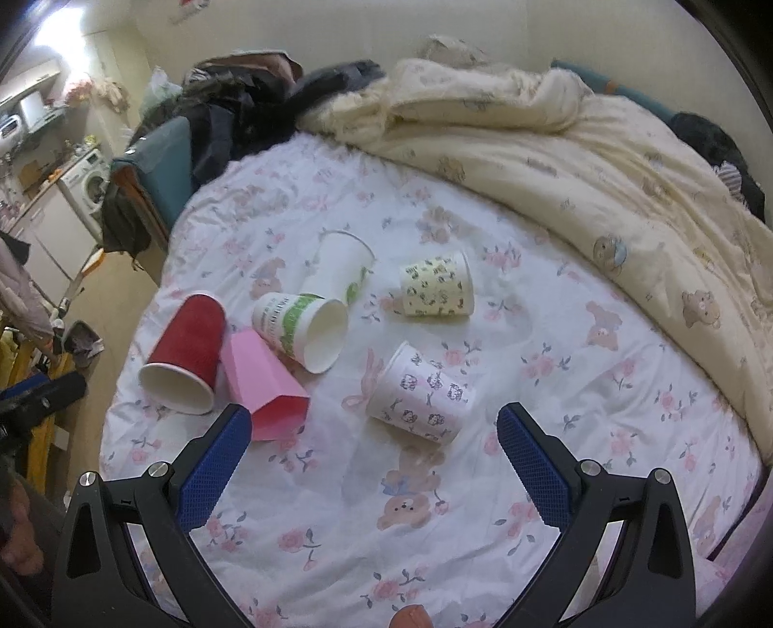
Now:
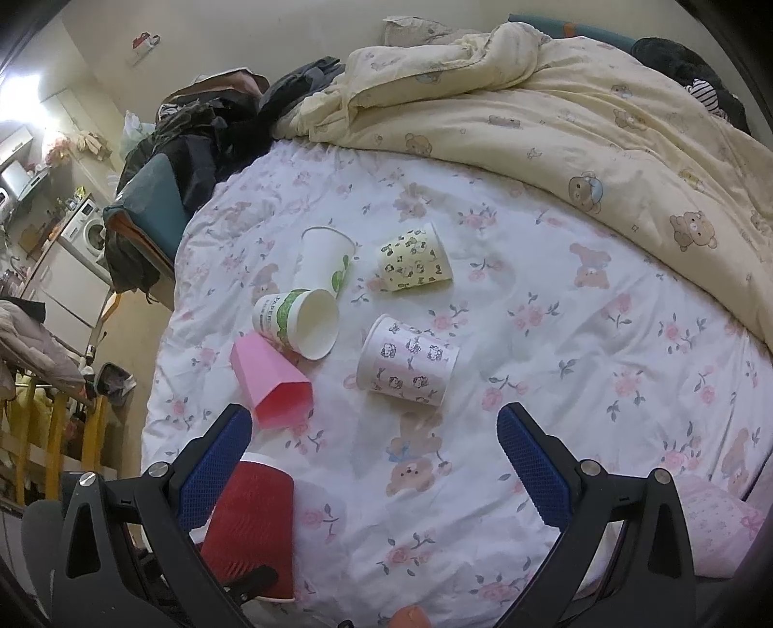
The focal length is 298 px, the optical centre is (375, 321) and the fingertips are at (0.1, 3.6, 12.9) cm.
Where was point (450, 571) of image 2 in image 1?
[436, 609]
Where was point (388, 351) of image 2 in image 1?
[408, 383]
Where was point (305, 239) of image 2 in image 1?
[324, 242]
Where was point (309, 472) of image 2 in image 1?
[293, 492]
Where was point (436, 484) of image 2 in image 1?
[431, 522]
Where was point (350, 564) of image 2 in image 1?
[331, 594]
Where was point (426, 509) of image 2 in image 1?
[418, 546]
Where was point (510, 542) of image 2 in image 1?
[498, 584]
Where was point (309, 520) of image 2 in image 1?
[287, 542]
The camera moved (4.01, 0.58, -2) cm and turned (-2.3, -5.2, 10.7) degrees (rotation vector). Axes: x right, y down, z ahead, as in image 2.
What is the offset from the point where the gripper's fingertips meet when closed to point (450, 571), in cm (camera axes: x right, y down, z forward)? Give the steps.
Same point in image 1: (436, 609)
Lens distortion: too large to triangulate
Depth ≈ 16.0 cm
Right of the camera ≈ 5.7 cm
Down from the camera ≈ 18.9 cm
From the fingertips = (right, down, depth) − fingertips = (5.7, 18.9, 16.0) − (0.1, 3.6, 12.9) = (5.6, 15.3, 3.1) cm
Would closing now pinch that exact spot? no
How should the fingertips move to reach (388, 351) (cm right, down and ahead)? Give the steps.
Same point in image 1: (408, 383)
Lens distortion: small
Without the rotation = (408, 383) rotated by (2.3, 5.2, -10.7) degrees = (445, 362)
Shift in x = 445 − 388 = 57 px
Pixels from centre = 445 − 375 = 70 px
Depth = (focal length × move right − pixels from centre × move ahead) ÷ shift = (298 × 4.01 − 70 × (-2)) ÷ 57 = (1194.98 − (-140)) ÷ 57 = 1334.98 ÷ 57 = 23.4 cm
Right of the camera = (x − centre x) × depth ÷ focal length = (388 − 375) × 23.4 ÷ 298 = 1.0 cm
Down from the camera = (y − centre y) × depth ÷ focal length = (351 − 321) × 23.4 ÷ 298 = 2.4 cm
From the fingertips = (right, down, depth) − fingertips = (1.0, 2.4, 23.4) − (0.1, 3.6, 12.9) = (0.9, -1.2, 10.5) cm
Would closing now pinch that exact spot? no
